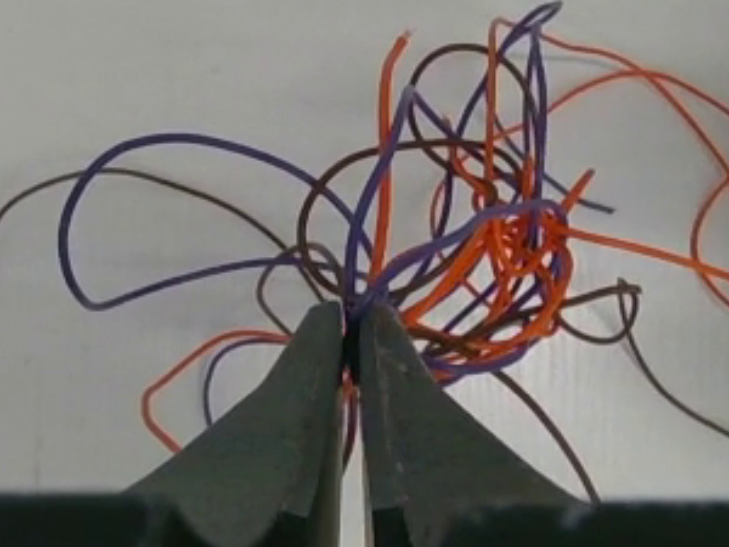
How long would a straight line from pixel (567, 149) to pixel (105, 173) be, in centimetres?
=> around 16 cm
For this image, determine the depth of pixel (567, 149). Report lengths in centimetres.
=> around 34 cm
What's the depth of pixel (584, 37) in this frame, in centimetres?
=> around 34 cm
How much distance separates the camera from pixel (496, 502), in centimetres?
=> around 8 cm
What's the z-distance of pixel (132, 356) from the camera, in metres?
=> around 0.33 m
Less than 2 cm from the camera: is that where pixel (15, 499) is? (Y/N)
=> N
